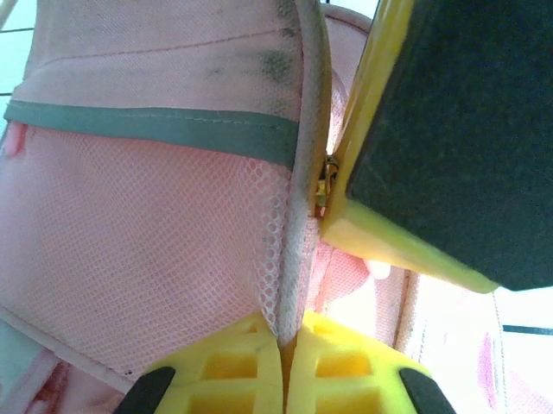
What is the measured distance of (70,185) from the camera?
0.13 meters

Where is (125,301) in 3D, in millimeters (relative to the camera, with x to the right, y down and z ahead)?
(-51, 32, 117)

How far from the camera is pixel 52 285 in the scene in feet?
0.44

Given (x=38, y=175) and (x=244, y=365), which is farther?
(x=38, y=175)

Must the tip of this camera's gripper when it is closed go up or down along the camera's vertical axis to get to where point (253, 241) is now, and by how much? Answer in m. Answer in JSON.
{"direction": "up", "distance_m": 0.026}

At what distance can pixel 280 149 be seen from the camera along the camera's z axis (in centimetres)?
8.0

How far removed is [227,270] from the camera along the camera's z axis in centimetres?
9.7

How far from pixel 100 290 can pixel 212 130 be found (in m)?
0.07

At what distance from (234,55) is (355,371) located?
8.3 cm

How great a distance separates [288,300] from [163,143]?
0.06m

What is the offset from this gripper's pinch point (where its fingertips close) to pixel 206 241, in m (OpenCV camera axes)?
(-0.021, -0.024, 0.007)

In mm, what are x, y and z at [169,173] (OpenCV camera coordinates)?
(-32, -11, 106)

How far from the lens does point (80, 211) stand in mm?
128

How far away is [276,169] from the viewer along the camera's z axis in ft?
0.27

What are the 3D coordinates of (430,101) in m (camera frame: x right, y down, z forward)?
(0.019, -0.013, 0.041)

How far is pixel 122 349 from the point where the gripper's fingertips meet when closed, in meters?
0.06

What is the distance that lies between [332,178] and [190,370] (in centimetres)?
4.9

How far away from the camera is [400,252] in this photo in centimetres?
6.5

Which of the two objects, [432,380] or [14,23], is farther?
[14,23]

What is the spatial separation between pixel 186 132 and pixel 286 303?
5.5 cm

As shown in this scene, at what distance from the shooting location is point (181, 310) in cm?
10.6

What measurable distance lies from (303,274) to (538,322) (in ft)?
0.63

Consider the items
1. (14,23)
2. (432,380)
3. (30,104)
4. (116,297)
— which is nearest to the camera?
(432,380)

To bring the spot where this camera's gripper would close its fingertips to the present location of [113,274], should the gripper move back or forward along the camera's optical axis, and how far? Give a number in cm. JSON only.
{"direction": "forward", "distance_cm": 2.6}

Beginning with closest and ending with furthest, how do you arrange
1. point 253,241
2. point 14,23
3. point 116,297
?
point 253,241
point 116,297
point 14,23

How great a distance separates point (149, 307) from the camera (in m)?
0.11
